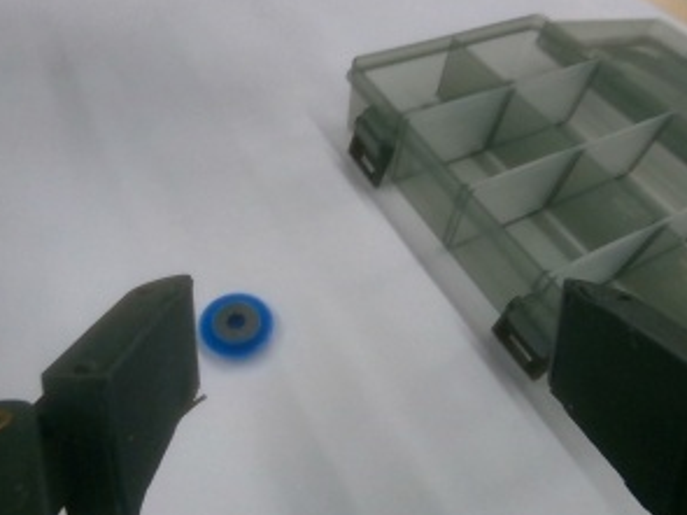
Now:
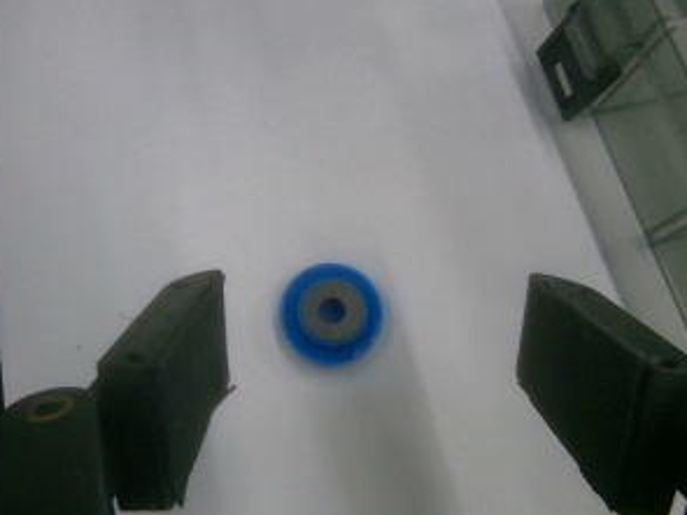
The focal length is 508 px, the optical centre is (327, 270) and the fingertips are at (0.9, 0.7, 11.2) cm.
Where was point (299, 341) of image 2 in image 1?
[212, 343]
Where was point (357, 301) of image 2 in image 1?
[254, 314]
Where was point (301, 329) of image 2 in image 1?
[214, 335]
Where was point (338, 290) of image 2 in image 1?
[241, 308]
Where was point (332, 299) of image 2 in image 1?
[236, 314]
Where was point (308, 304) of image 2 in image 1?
[219, 318]
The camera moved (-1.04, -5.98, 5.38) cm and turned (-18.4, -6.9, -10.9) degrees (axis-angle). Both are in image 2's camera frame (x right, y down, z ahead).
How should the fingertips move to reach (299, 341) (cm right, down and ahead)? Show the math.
Same point in image 1: (212, 343)
Lens distortion: small
Corrected for the turn = (212, 343) rotated by (18.4, 6.9, 10.9) degrees = (278, 162)
Parallax in y = 162 - 341 = -179 px
Pixels from centre = 162 - 270 = -108 px
Depth = (focal length * move down - pixels from centre * move ahead) / parallax = (508 * (-5.98) - (-108) * 5.38) / (-179) = (-3037.84 - (-581.04)) / (-179) = -2456.8 / (-179) = 13.7 cm
Right of the camera = (x - centre x) * depth / focal length = (299 - 327) * 13.7 / 508 = -0.8 cm
Down from the camera = (y - centre y) * depth / focal length = (341 - 270) * 13.7 / 508 = 1.9 cm
Offset = (right, down, depth) - fingertips = (-0.8, 1.9, 13.7) - (0.9, 0.7, 11.2) = (-1.7, 1.2, 2.5) cm
Between the fingers? no
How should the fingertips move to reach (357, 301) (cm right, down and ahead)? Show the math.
Same point in image 1: (254, 314)
Lens distortion: small
Corrected for the turn = (254, 314) rotated by (18.4, 6.9, 10.9) degrees = (323, 141)
Parallax in y = 141 - 301 = -160 px
Pixels from centre = 141 - 270 = -129 px
Depth = (focal length * move down - pixels from centre * move ahead) / parallax = (508 * (-5.98) - (-129) * 5.38) / (-160) = (-3037.84 - (-694.02)) / (-160) = -2343.82 / (-160) = 14.6 cm
Right of the camera = (x - centre x) * depth / focal length = (357 - 327) * 14.6 / 508 = 0.9 cm
Down from the camera = (y - centre y) * depth / focal length = (301 - 270) * 14.6 / 508 = 0.9 cm
Offset = (right, down, depth) - fingertips = (0.9, 0.9, 14.6) - (0.9, 0.7, 11.2) = (0.0, 0.2, 3.4) cm
Between the fingers? no
